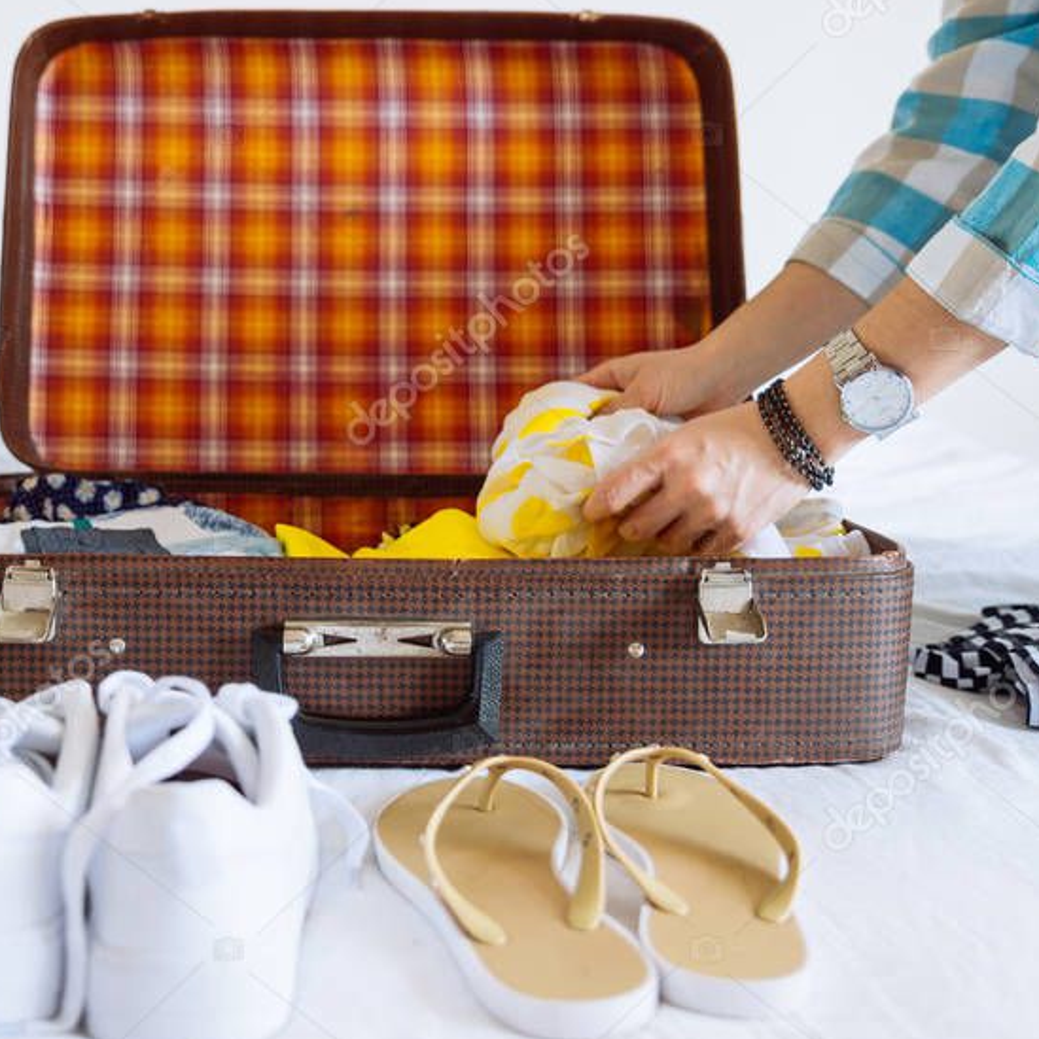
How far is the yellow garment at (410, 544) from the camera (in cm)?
121.9
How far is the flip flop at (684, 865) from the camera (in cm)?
80.9
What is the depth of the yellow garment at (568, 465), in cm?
113.0
